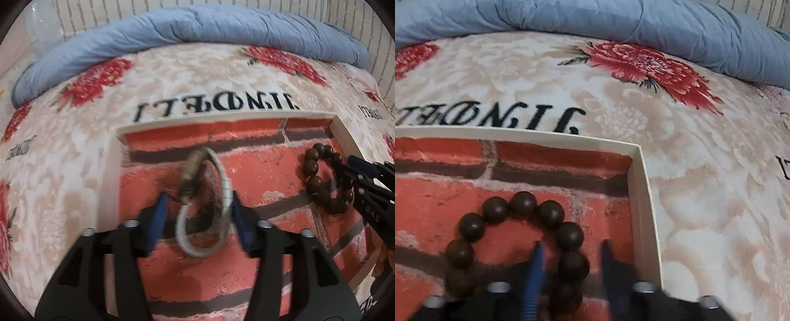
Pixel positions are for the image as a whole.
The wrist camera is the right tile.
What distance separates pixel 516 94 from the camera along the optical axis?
0.246 metres

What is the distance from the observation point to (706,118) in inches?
11.09

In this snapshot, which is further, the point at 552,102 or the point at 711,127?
the point at 711,127

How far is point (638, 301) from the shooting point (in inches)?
2.65

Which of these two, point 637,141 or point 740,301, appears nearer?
point 740,301

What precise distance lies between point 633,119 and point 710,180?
104mm

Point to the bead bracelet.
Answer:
(519, 250)

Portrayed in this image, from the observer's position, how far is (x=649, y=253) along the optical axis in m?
0.121

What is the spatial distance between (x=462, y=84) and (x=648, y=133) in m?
0.249

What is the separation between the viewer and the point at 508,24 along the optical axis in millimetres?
433

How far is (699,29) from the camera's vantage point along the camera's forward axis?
42.9 centimetres

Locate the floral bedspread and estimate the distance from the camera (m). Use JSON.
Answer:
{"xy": [731, 222], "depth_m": 0.166}

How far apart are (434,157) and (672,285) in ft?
0.725

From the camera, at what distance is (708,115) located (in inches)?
11.49

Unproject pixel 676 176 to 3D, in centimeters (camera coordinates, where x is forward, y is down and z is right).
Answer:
(19.2, 1.3, 7.7)

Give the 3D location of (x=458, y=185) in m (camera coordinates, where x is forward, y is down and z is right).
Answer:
(0.152, 0.017, -0.105)

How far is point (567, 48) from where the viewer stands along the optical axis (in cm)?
38.9

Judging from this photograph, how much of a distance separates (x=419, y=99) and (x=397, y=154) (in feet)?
0.387

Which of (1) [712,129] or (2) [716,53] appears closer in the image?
(1) [712,129]
